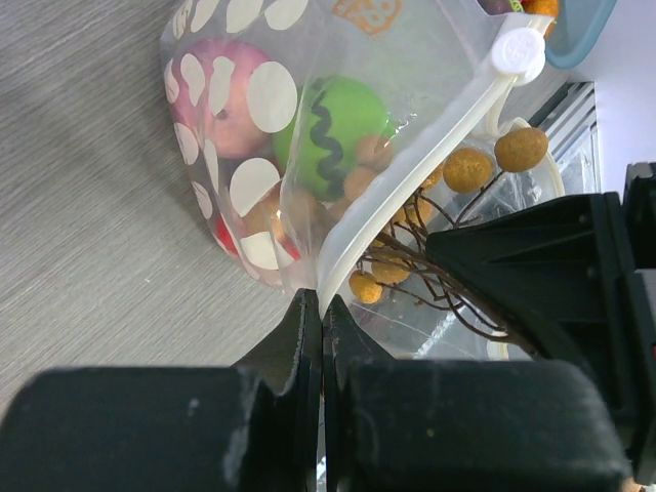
### What's the depth of the spot at pixel 63,55 in this frame? Tell me briefly.
It's about 0.247 m away.

### Estimate the distance from the camera to the spot at pixel 39,339. Tell me briefly.
Close to 0.280 m.

### quick q: the spot at pixel 113,67 farther from cam than the spot at pixel 163,474? Return a boolean.
True

